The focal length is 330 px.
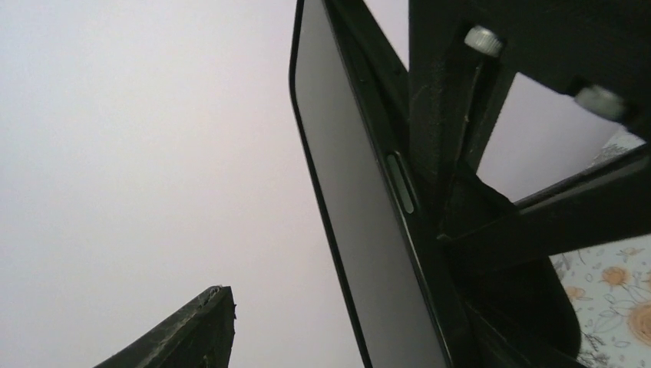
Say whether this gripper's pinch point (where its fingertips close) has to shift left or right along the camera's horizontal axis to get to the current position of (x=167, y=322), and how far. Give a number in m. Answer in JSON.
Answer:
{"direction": "left", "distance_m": 0.035}

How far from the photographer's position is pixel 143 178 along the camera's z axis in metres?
0.32

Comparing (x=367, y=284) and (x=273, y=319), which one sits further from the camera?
(x=273, y=319)

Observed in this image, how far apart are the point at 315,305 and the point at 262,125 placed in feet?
0.67

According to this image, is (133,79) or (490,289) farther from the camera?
(133,79)

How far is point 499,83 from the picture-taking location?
0.277 feet

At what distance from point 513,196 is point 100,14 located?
1.602 ft

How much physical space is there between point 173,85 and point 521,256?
1.090 ft

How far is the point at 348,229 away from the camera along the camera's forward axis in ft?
0.43

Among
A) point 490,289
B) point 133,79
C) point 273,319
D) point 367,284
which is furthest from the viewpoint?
point 273,319

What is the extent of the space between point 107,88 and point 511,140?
0.45 meters

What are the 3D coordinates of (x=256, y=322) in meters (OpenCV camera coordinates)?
(-0.075, 0.149, 0.353)

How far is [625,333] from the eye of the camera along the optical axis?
26.7 cm

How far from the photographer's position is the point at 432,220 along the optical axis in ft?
0.28

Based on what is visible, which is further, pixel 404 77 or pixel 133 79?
pixel 133 79

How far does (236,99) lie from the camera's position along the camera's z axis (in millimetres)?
329

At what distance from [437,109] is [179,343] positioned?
0.230ft

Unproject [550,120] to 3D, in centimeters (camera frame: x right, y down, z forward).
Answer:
(28.3, -7.9, 41.6)

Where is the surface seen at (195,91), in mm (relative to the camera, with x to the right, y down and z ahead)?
(-128, -89, 322)

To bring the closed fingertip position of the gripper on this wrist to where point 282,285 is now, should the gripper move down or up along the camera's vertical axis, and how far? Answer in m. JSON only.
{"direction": "down", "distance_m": 0.075}

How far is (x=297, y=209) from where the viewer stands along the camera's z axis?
0.35 metres

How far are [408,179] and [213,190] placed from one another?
0.920ft

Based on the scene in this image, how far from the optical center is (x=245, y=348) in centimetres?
35.3

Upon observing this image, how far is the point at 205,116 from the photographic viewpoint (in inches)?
12.79

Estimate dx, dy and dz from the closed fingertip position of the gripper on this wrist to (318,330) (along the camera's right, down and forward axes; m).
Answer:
(-0.011, 0.130, 0.275)

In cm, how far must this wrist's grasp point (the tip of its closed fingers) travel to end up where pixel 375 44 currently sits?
7.6

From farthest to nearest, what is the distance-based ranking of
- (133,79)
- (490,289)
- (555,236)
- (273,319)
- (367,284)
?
(273,319), (133,79), (367,284), (490,289), (555,236)
